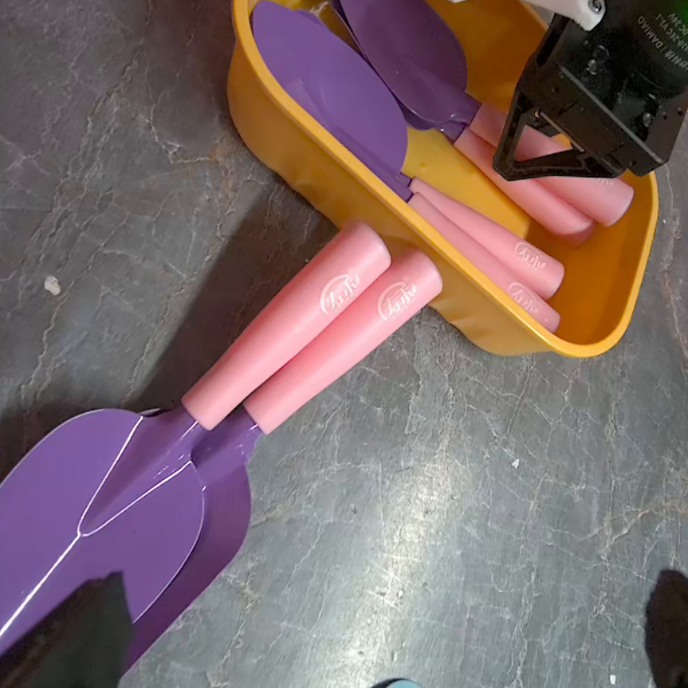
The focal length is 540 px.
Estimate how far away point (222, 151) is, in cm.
26.8
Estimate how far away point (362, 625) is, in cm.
24.5
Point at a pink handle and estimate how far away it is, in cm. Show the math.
Location: (348, 265)
Opposite edges: (194, 418), (377, 236)
Size in the image = √((377 − 194)² + (418 − 236)²) = 258 px
Actual size ≈ 10.1 cm
Distance = focal length × actual size / size in the image = 540 × 10.1 / 258 = 21.1 cm
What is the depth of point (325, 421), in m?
0.260
